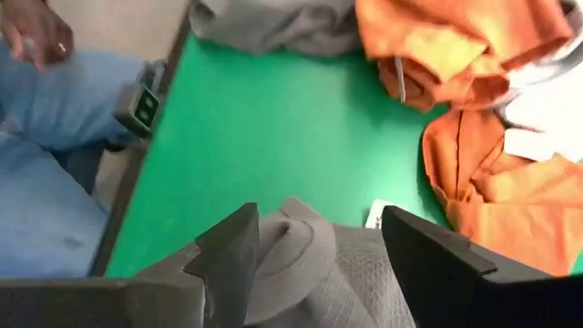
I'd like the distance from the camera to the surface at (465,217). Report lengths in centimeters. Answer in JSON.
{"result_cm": 28.8}
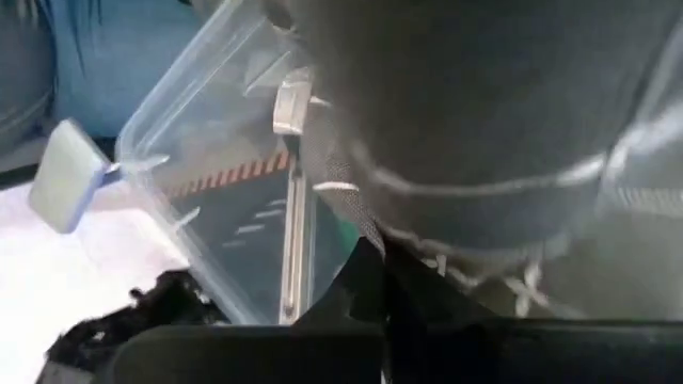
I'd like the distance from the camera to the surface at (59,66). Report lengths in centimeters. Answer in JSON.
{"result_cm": 61.5}
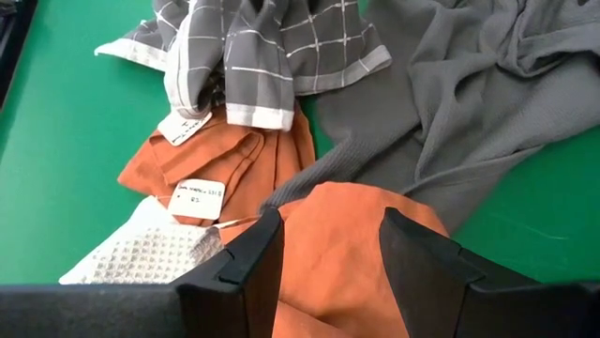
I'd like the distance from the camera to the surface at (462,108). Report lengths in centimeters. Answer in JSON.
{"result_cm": 25.0}
